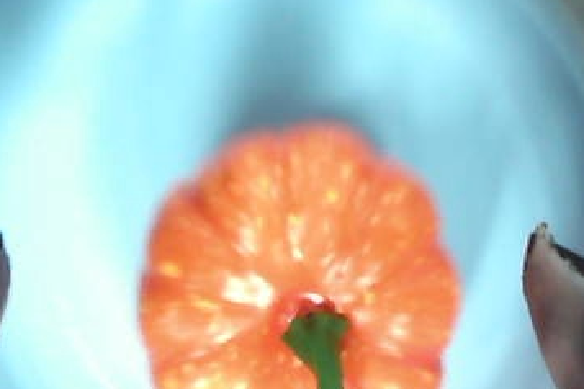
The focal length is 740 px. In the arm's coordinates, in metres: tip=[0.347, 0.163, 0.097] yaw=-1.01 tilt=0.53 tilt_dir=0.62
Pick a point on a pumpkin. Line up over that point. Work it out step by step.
Pumpkin: pixel (298, 285)
Where the gripper would land: (272, 248)
Offset right in the picture ~ 0.005 m
Offset up in the picture ~ -0.008 m
Picture right, in the arm's axes = (cos(yaw), sin(yaw)) = (cos(-1.01), sin(-1.01)) = (0.532, -0.847)
Picture up, in the arm's axes = (-sin(yaw), cos(yaw)) = (0.847, 0.532)
Move = offset right * picture right + offset up * picture up = 0.005 * (0.532, -0.847) + (-0.008) * (0.847, 0.532) = (-0.004, -0.008) m
Goal = tip + move = (0.347, 0.163) + (-0.004, -0.008) = (0.343, 0.155) m
Distance to move = sqrt((-0.004)**2 + (-0.008)**2) = 0.009 m
Lined up before the move (within 0.02 m)? 0.009 < 0.02, so yes
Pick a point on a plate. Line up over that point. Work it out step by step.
Plate: pixel (62, 48)
Where the gripper would land: (272, 248)
Offset right in the picture ~ -0.063 m
Offset up in the picture ~ 0.055 m
Picture right, in the arm's axes = (cos(yaw), sin(yaw)) = (cos(-1.01), sin(-1.01)) = (0.532, -0.847)
Picture up, in the arm's axes = (-sin(yaw), cos(yaw)) = (0.847, 0.532)
Move = offset right * picture right + offset up * picture up = -0.063 * (0.532, -0.847) + 0.055 * (0.847, 0.532) = (0.013, 0.083) m
Goal = tip + move = (0.347, 0.163) + (0.013, 0.083) = (0.360, 0.246) m
Distance to move = sqrt(0.013**2 + 0.083**2) = 0.084 m
Lined up before the move (within 0.02 m)? 0.084 >= 0.02, so no
